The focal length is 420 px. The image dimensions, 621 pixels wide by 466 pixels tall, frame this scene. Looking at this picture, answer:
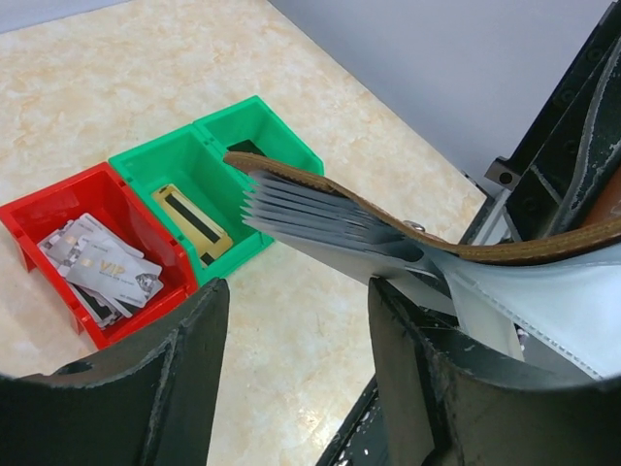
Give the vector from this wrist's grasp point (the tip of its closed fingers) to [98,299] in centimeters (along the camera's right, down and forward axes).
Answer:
(-22.3, 5.2, 29.1)

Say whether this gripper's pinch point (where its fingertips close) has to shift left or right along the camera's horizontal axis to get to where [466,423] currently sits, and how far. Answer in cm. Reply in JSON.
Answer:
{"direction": "right", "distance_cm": 2.8}

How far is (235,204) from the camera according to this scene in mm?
544

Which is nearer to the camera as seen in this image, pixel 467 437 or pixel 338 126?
pixel 467 437

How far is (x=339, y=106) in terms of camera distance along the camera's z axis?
31.39 inches

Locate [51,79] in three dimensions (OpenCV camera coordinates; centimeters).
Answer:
(-36.3, -21.6, 57.2)

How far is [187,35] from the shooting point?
727 mm

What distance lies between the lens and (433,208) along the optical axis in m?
0.76

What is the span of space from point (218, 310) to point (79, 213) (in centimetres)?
42.2

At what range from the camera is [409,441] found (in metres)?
0.10

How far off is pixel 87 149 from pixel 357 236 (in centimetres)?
53.0

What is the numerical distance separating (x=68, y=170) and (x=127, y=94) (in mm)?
162

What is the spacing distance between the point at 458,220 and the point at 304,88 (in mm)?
375

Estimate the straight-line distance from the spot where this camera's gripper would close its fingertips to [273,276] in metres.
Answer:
0.42

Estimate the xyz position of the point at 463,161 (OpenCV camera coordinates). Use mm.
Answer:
(314, -147, 870)

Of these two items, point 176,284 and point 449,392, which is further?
point 176,284

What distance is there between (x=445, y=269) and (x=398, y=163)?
2.314 feet

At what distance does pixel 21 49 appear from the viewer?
575 mm

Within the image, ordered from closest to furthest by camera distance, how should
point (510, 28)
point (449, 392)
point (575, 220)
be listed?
1. point (449, 392)
2. point (575, 220)
3. point (510, 28)

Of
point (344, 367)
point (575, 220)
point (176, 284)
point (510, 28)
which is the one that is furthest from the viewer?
point (510, 28)

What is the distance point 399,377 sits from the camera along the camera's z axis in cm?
10.4

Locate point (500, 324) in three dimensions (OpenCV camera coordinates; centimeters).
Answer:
(4.7, 2.3, 10.5)

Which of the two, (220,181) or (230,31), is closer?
(220,181)

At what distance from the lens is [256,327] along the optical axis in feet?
1.70

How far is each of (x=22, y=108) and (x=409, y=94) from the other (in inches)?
26.56

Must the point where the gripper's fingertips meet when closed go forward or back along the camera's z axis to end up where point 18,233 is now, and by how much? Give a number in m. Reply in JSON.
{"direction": "forward", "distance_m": 0.234}

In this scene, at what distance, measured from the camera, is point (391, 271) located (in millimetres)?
130
